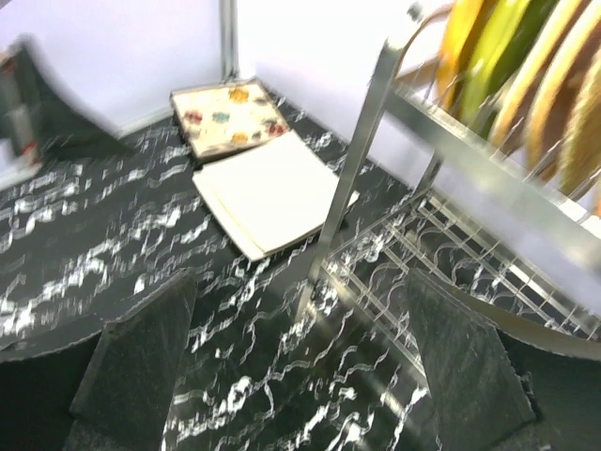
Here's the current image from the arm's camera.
> Please report the distance between the lens and the spot at (83, 310). No need to be exact.
524mm
> What's the z-distance of the spot at (585, 83) from the camera? No need to be exact.
240mm
> how far apart the spot at (585, 83) and the spot at (549, 26)
No need to be exact.
48mm
> What's the straight distance from the spot at (407, 49) over to the spot at (83, 310)? No need to be exact.
532mm
> Give me the direct distance from the spot at (498, 197) to the spot at (268, 210). No need to be exact.
420mm
> Of the spot at (549, 26) and the spot at (288, 219), which has the smaller depth?
The spot at (549, 26)
